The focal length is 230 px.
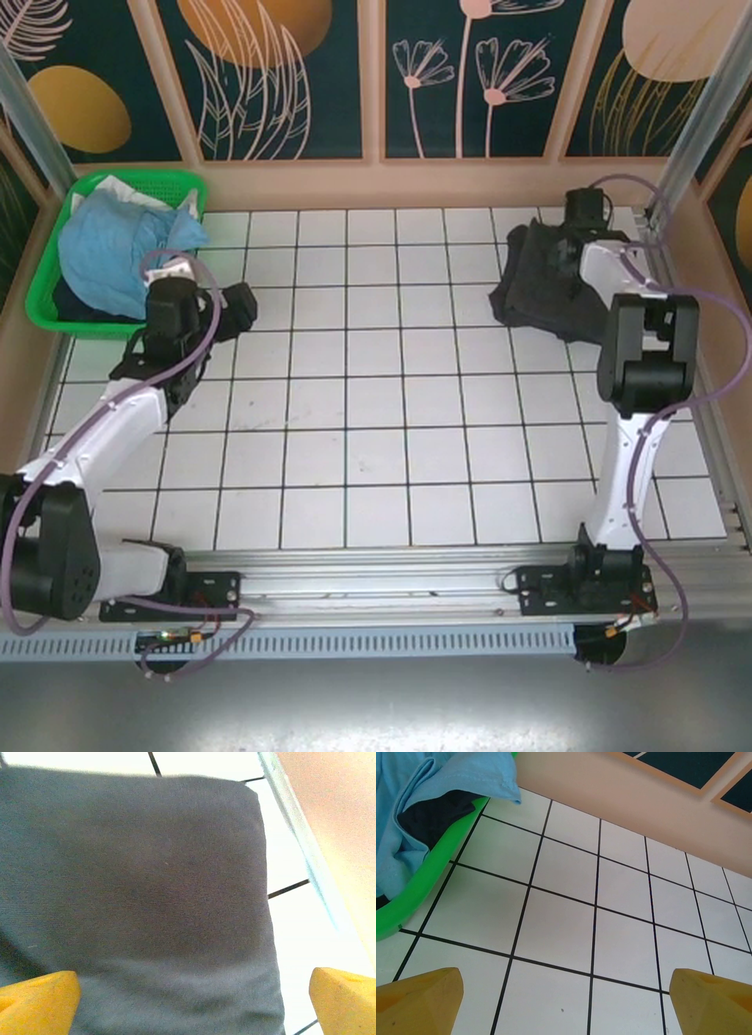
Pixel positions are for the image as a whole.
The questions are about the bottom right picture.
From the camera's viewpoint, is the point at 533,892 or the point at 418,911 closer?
the point at 418,911

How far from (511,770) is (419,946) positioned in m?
0.197

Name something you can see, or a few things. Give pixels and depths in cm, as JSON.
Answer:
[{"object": "green plastic basket", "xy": [417, 885], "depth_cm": 17.0}]

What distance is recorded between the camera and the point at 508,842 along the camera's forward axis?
342 millimetres

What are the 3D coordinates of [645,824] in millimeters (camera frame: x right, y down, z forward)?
(165, -139, 460)

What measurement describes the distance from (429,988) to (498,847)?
279mm

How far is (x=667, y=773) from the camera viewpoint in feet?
1.254

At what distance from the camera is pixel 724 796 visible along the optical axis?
0.403m

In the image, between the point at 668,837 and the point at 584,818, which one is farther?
the point at 668,837

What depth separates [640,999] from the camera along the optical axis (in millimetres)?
287

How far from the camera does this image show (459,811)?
193 millimetres

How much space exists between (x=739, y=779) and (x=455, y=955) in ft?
1.618

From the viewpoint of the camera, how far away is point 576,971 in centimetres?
27.8

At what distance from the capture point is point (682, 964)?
338 mm

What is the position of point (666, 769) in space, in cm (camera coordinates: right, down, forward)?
(17.0, -20.5, 37.9)

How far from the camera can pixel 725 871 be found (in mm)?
503

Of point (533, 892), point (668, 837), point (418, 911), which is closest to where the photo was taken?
point (418, 911)
